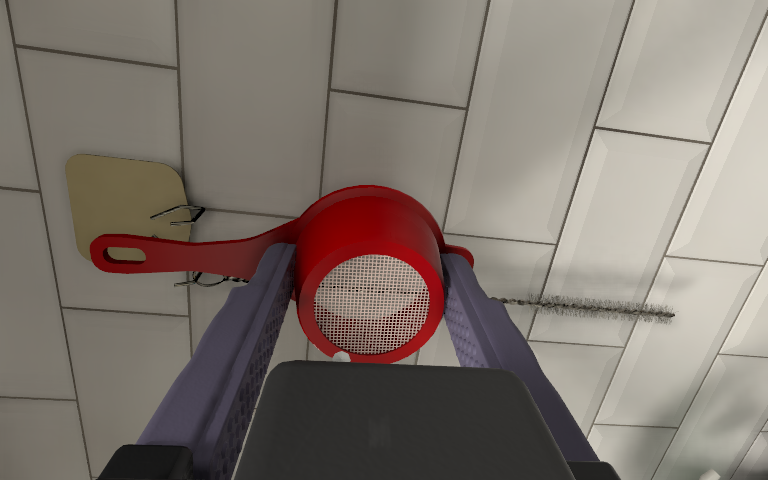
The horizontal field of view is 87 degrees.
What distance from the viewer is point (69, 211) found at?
0.720 feet

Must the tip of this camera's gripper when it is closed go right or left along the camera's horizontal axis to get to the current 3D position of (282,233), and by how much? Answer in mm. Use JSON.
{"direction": "left", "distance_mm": 34}

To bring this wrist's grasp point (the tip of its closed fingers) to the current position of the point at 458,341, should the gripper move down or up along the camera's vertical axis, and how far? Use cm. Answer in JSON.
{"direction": "down", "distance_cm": 2.1}

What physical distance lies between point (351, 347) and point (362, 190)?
0.197ft

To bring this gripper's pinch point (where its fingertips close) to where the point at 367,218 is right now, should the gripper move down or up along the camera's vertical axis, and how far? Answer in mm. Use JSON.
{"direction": "up", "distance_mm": 19}

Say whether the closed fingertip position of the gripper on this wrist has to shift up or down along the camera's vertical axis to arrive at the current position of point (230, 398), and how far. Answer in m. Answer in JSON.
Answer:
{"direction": "down", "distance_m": 0.022}

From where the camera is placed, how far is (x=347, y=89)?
0.684 ft

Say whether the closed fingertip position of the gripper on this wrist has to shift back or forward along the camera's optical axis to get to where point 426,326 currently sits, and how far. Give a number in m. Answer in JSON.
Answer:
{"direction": "back", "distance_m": 0.020}

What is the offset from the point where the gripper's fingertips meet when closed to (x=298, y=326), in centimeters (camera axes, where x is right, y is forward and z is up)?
(-4.7, 9.0, -4.4)

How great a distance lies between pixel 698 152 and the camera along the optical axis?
235mm

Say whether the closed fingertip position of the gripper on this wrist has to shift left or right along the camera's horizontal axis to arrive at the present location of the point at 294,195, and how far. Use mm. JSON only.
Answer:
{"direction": "left", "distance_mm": 43}

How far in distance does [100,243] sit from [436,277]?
131 mm

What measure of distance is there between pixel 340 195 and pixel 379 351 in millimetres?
63

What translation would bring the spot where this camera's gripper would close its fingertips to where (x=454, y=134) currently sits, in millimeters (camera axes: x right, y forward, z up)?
(45, 52, 68)

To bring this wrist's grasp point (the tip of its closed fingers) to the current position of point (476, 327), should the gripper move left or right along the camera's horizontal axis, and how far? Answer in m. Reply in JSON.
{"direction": "right", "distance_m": 0.033}

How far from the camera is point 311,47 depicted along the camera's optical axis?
7.82 inches

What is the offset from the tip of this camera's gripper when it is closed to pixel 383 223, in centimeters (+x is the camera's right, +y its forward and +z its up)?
(0.6, -2.5, 1.7)

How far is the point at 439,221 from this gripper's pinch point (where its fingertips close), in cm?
8.4

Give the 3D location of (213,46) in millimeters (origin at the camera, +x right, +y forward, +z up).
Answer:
(-82, 195, 93)

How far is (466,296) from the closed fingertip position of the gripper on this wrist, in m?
0.048
